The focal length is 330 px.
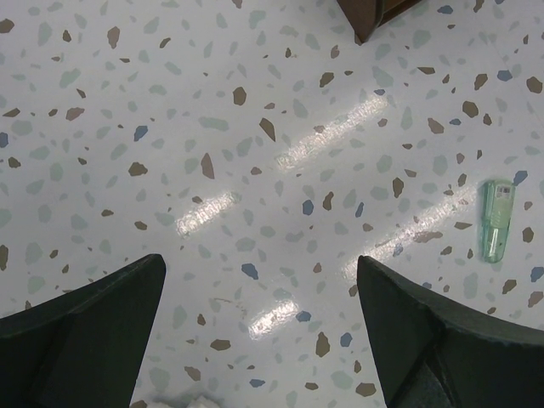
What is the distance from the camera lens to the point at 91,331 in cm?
8.8

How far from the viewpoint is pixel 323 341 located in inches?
13.74

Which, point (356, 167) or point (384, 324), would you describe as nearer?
point (384, 324)

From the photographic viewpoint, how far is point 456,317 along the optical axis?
80 mm

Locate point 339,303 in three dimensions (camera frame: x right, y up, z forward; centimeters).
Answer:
(6.5, -10.1, 34.8)

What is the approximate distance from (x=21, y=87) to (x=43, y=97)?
0.082 feet

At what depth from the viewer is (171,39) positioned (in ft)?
1.122

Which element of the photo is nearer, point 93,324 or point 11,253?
point 93,324

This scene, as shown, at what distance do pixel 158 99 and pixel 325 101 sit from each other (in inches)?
6.82

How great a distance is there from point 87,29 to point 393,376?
1.348ft

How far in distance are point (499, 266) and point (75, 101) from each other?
1.571ft

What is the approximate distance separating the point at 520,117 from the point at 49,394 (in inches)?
16.88

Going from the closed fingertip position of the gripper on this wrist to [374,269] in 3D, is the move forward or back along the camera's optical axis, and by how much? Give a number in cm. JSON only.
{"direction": "back", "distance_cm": 2.5}

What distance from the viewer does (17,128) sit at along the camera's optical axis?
13.56 inches

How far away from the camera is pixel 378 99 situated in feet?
1.125

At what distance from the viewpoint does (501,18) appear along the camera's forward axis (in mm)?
340

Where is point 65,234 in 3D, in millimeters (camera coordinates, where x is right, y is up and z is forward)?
(-224, -29, 347)

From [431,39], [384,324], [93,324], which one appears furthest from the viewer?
[431,39]

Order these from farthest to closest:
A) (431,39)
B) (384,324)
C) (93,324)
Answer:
(431,39) → (384,324) → (93,324)

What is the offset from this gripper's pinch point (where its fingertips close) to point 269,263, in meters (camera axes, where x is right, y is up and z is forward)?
(0.000, -0.035, 0.199)

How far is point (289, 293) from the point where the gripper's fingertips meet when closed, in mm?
212

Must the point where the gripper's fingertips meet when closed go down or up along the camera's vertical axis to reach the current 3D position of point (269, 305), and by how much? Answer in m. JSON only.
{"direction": "down", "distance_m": 0.080}

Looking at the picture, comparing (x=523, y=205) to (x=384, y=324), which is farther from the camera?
(x=523, y=205)

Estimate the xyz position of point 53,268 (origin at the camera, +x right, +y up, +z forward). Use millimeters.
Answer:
(-237, -65, 348)

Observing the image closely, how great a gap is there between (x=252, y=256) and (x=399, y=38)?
274mm

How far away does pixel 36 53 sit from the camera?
34.2 cm

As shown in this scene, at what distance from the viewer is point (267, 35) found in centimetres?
34.2
